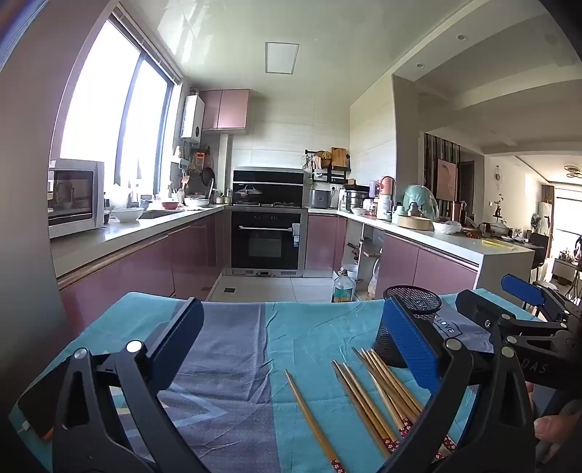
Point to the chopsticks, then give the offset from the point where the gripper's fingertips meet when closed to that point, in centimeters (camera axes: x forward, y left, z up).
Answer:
[367,397], offset (6.8, -8.7, -15.4)

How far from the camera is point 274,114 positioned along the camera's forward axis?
265.2 cm

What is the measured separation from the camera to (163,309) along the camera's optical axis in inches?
13.48

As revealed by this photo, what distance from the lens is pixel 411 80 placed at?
5.232 feet

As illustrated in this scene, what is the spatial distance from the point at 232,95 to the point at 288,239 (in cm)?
191.0

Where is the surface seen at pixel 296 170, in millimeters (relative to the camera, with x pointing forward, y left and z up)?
(2714, -36, 804)

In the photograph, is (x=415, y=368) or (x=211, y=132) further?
(x=211, y=132)

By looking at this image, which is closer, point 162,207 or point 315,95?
point 162,207

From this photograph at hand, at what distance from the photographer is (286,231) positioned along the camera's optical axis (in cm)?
239.4

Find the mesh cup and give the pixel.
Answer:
[391, 349]

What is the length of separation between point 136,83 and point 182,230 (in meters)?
1.412

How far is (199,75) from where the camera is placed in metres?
1.845

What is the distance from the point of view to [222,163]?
2643 millimetres

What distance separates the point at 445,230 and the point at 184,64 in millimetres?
2638

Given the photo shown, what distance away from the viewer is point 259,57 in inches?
64.40

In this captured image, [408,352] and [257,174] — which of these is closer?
[408,352]

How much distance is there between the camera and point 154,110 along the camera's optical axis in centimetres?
164.4

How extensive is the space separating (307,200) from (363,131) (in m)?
1.107

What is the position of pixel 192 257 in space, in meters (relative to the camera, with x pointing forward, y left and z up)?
(1.348, 0.654, -0.145)
